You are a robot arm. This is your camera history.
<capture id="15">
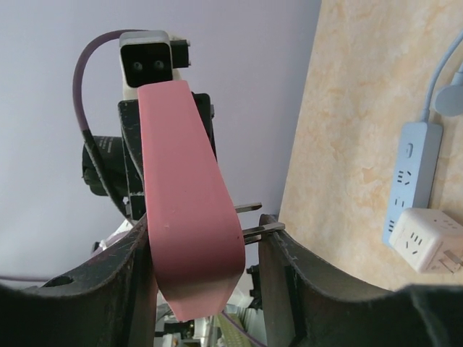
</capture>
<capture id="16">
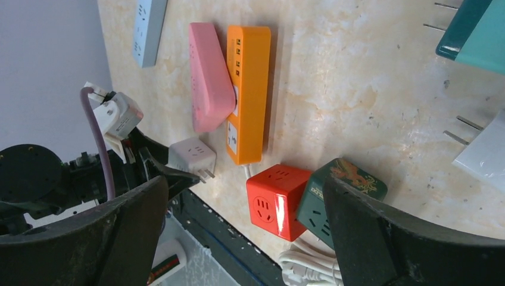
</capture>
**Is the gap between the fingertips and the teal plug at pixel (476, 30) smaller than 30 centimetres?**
yes

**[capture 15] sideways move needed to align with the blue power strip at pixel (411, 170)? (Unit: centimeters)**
right 25.2 centimetres

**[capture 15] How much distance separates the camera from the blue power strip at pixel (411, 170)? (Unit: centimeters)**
40.7 centimetres

